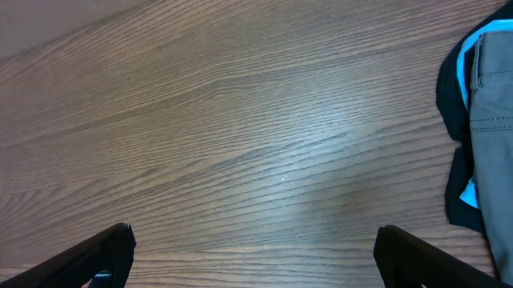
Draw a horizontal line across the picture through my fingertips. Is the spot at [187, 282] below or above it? Below.
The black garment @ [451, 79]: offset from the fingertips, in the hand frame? Right by 20.3 cm; up by 2.0 cm; forward by 20.0 cm.
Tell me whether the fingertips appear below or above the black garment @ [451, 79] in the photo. Below.
